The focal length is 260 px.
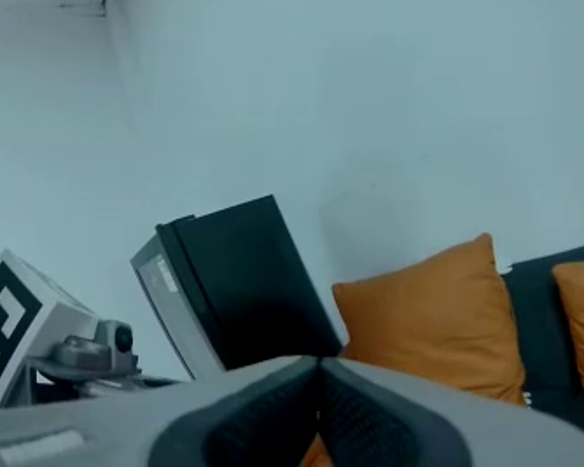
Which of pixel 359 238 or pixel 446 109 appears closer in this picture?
pixel 446 109

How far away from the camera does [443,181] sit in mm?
521

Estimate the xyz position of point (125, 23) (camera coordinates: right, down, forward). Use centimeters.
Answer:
(-100.1, -119.6, 117.5)

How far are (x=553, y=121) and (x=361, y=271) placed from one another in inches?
23.20

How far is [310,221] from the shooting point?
79.4 cm

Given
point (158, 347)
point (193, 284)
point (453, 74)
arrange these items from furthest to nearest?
1. point (158, 347)
2. point (193, 284)
3. point (453, 74)

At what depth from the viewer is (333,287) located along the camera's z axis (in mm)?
702

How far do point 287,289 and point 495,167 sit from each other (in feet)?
2.157

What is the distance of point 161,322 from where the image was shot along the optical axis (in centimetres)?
86.8

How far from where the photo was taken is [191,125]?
102.7 cm

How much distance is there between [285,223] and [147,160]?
96.1cm

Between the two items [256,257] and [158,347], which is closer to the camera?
[256,257]

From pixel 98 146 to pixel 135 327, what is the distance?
0.897 m

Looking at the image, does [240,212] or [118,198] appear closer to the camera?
[240,212]

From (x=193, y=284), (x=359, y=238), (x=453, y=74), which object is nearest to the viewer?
(x=453, y=74)

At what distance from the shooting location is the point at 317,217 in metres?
0.774

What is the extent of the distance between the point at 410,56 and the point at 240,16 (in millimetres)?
591

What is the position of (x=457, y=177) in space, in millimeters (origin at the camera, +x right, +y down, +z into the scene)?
(355, -121, 499)

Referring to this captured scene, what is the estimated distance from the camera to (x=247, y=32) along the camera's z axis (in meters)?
0.723

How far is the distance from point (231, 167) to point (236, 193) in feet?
0.319

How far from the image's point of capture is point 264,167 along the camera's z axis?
0.841m

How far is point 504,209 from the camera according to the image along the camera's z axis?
45.2cm

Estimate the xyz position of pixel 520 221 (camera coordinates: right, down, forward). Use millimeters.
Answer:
(472, -24, 435)
